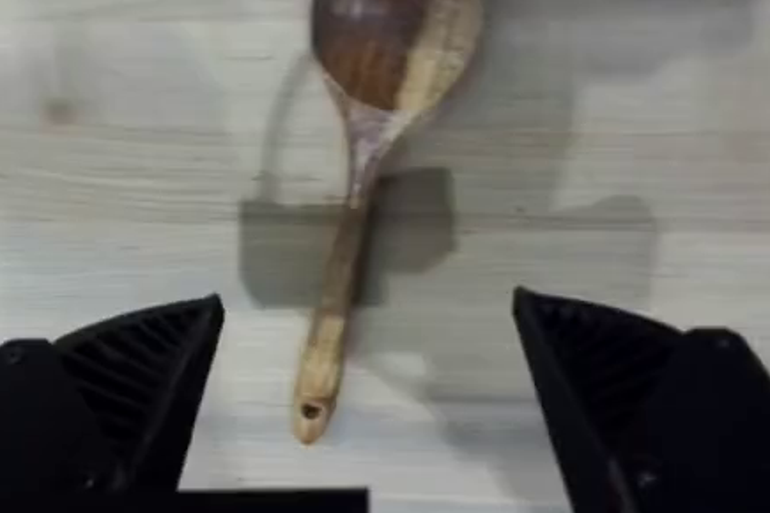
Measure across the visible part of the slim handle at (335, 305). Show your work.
Actual size ~ 12.9 cm
Edges: (304, 443), (362, 191)
Size in the image = sqrt((362 - 304)**2 + (443 - 191)**2) = 259 px
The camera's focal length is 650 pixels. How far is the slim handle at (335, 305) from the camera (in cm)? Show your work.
Depth = focal length * actual size / size in the image = 650 * 12.9 / 259 = 32.4 cm
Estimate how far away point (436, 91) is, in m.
0.275
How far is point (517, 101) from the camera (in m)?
0.284
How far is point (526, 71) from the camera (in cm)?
28.1
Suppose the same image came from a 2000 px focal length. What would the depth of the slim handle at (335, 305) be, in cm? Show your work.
Depth = focal length * actual size / size in the image = 2000 * 12.9 / 259 = 99.6 cm
